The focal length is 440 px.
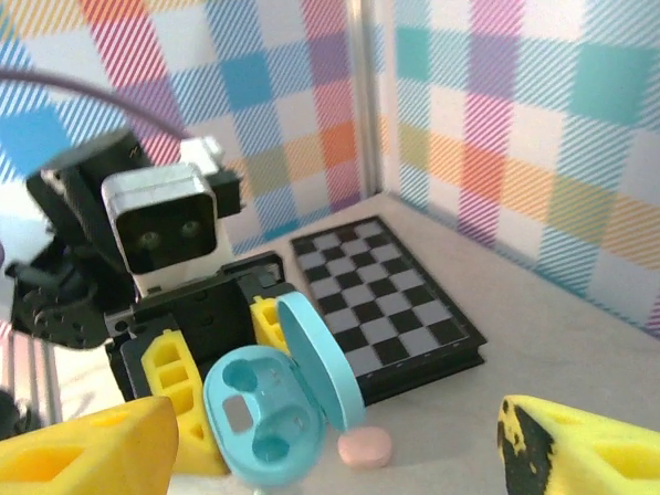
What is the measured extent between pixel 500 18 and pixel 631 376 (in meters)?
0.505

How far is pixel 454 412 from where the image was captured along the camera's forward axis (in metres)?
0.517

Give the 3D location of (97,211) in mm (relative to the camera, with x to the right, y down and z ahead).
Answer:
(-134, -21, 250)

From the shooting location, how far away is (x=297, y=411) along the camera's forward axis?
16.7cm

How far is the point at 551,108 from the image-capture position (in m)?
0.597

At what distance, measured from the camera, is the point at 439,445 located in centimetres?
48.7

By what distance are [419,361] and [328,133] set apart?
0.556m

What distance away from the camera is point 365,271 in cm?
69.6

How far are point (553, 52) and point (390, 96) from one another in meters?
0.357

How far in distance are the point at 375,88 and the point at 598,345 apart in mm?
622

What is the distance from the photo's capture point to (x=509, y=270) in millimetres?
716

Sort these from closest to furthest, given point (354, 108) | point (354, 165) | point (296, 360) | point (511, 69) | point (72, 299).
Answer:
point (296, 360)
point (72, 299)
point (511, 69)
point (354, 108)
point (354, 165)

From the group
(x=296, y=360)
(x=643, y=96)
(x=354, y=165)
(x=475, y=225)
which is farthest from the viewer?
(x=354, y=165)

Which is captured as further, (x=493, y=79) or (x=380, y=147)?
(x=380, y=147)

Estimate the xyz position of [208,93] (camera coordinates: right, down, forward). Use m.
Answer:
(-0.209, -0.266, 0.751)

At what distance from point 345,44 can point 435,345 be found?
0.610m

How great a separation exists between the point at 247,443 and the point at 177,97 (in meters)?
0.694

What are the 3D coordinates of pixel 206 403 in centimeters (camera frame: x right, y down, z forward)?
(-4.8, 6.1, 16.7)

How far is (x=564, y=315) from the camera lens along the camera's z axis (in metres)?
0.621

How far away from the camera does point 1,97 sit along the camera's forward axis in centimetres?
60.1

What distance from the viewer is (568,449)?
0.067 metres

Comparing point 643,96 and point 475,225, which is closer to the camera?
point 643,96

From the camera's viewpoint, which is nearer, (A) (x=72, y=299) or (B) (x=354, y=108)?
(A) (x=72, y=299)
